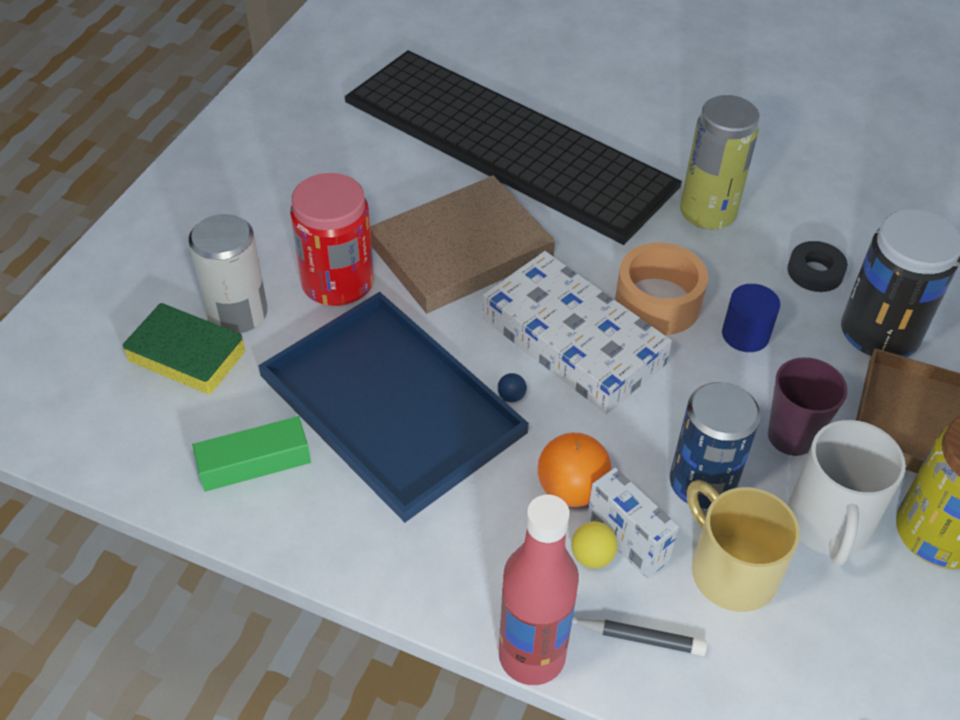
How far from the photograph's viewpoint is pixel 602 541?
1030 mm

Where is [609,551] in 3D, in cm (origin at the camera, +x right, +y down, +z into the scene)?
(11.7, 17.4, 103.2)

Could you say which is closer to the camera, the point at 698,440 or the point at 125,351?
the point at 698,440

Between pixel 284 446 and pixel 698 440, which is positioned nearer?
pixel 698 440

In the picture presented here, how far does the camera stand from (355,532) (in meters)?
1.079

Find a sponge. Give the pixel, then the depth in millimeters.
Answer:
(184, 348), 1185 millimeters

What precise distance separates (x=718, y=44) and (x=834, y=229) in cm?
38.2

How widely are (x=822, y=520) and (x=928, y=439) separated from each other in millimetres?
196

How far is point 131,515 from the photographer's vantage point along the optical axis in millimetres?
1087

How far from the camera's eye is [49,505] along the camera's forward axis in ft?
6.466

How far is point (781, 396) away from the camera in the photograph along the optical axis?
1085 mm

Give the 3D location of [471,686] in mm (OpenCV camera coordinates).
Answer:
(-13, 508, 1772)

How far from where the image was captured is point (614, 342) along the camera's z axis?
1.183 metres

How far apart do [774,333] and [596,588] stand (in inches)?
15.02

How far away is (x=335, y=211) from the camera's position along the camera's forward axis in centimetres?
117.2

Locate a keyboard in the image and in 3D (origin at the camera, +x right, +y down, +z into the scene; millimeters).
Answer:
[516,145], at (46, -268, 1420)

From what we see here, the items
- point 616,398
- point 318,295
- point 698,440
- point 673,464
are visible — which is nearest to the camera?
point 698,440

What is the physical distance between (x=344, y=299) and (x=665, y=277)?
1.194 feet

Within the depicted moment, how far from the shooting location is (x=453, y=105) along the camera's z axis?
1.470 m
